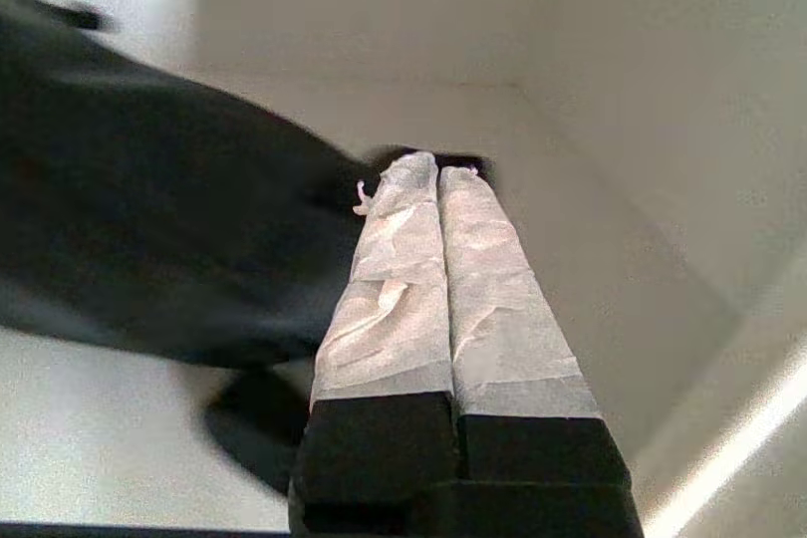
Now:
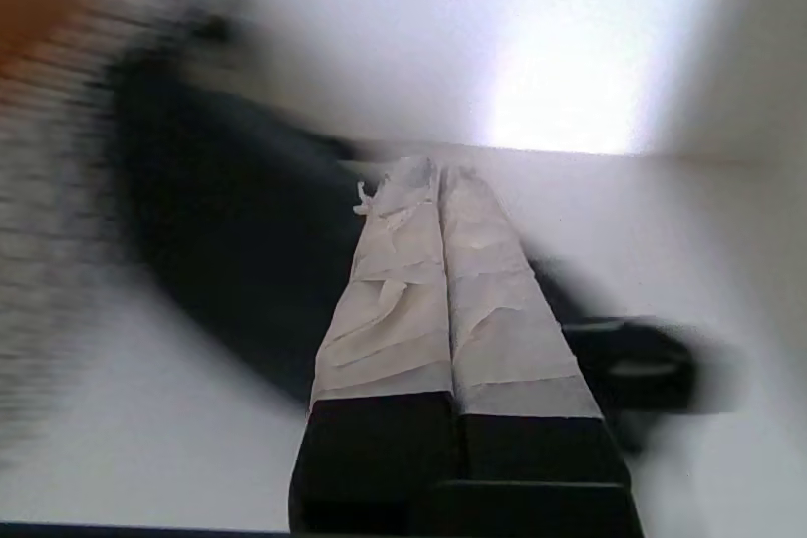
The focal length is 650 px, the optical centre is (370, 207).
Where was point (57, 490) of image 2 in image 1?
out of view
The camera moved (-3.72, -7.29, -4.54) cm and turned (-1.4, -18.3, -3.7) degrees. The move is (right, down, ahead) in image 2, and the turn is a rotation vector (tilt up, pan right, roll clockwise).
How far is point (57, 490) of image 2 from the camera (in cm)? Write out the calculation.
Same point in image 1: out of view, so can't triangulate
Estimated depth ~ 37.0 cm
